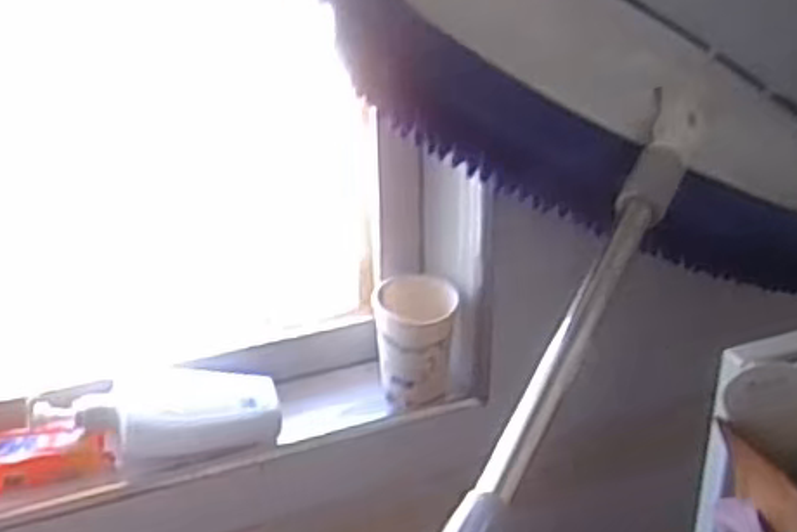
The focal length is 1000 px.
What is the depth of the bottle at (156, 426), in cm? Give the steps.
Opposite edges: (37, 420), (253, 373)
Actual span ≈ 17.4 cm
Apparent span = √((253 - 37)² + (420 - 373)²) = 221 px
Depth = focal length · actual span / apparent span = 1000 · 17.4 / 221 = 78.7 cm
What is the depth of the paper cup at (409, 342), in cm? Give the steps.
Opposite edges: (411, 273), (427, 407)
Actual span ≈ 11.3 cm
Apparent span = √((427 - 411)² + (407 - 273)²) = 135 px
Depth = focal length · actual span / apparent span = 1000 · 11.3 / 135 = 83.7 cm
